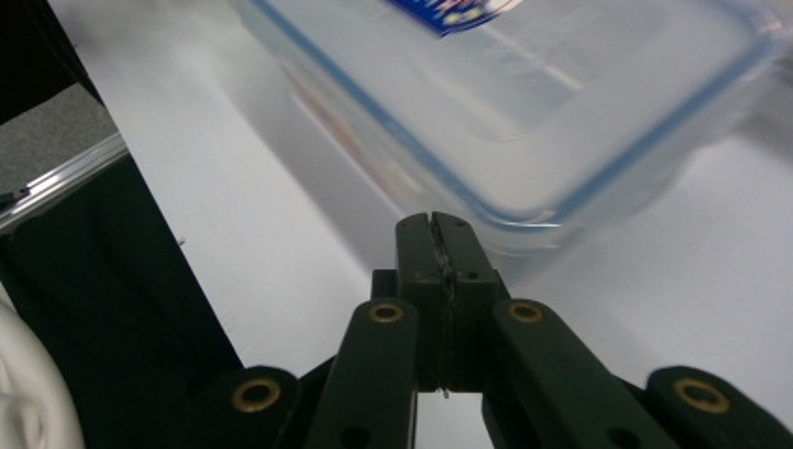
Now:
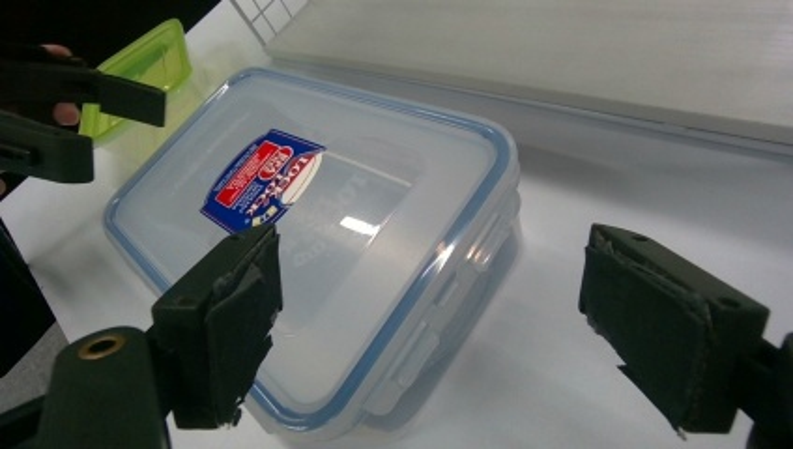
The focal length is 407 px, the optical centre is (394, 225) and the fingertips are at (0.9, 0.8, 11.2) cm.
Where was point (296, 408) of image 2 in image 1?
[501, 210]
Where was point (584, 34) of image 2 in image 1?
out of view
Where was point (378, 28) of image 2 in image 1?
out of view
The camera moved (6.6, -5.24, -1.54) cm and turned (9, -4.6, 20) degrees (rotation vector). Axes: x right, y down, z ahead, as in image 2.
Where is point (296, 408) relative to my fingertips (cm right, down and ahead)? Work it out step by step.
Match in image 1: (501, 210)
Lens distortion: small
Corrected for the turn = (501, 210) rotated by (-9, 4.6, -20) degrees = (535, 231)
Shift in x = 535 - 296 = 239 px
Pixels from centre = 535 - 394 = 141 px
Depth = (focal length · move right - pixels from centre · move ahead) / shift = (407 · 6.6 - 141 · (-1.54)) / 239 = (2686.2 - (-217.14)) / 239 = 2903.34 / 239 = 12.1 cm
Right of the camera = (x - centre x) · depth / focal length = (296 - 394) · 12.1 / 407 = -2.9 cm
Down from the camera = (y - centre y) · depth / focal length = (408 - 225) · 12.1 / 407 = 5.4 cm
From the fingertips = (right, down, depth) - fingertips = (-2.9, 5.4, 12.1) - (0.9, 0.8, 11.2) = (-3.8, 4.6, 0.9) cm
Would the fingertips close on that exact spot? no
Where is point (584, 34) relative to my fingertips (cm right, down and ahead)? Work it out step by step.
Match in image 1: out of view, so can't triangulate
Estimated depth ≈ 23.2 cm
Right of the camera = (x - centre x) · depth / focal length = (584 - 394) · 23.2 / 407 = 10.8 cm
Down from the camera = (y - centre y) · depth / focal length = (34 - 225) · 23.2 / 407 = -10.9 cm
From the fingertips = (right, down, depth) - fingertips = (10.8, -10.9, 23.2) - (0.9, 0.8, 11.2) = (9.9, -11.7, 12.0) cm
Would the fingertips close on that exact spot? no
